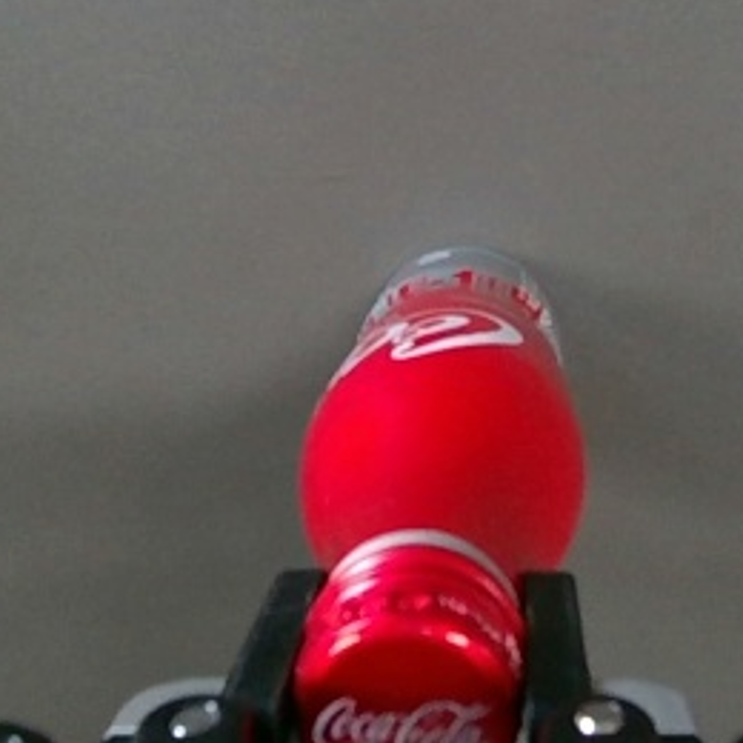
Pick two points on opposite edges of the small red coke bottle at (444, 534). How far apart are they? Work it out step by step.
Actual size ≈ 4.1 cm
Edges: (308, 530), (571, 538)
Apparent size = √((571 − 308)² + (538 − 530)²) = 263 px
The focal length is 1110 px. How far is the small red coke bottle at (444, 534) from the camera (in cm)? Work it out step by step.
Distance from the camera = focal length × actual size ÷ apparent size = 1110 × 4.1 ÷ 263 = 17.3 cm
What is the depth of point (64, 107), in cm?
29.7
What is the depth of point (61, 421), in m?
0.311
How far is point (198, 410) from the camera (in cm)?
31.0
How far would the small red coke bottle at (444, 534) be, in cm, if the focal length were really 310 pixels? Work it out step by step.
Distance from the camera = focal length × actual size ÷ apparent size = 310 × 4.1 ÷ 263 = 4.8 cm
